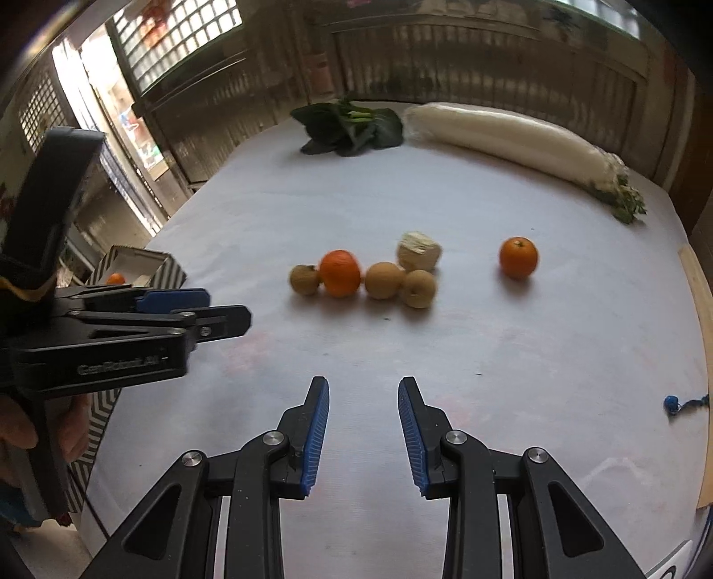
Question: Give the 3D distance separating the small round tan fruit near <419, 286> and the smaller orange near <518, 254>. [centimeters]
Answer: 8.0cm

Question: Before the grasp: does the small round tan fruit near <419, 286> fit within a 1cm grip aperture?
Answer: No

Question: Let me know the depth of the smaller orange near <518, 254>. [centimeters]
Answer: 17.1cm

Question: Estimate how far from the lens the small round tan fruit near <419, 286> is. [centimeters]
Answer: 17.7cm

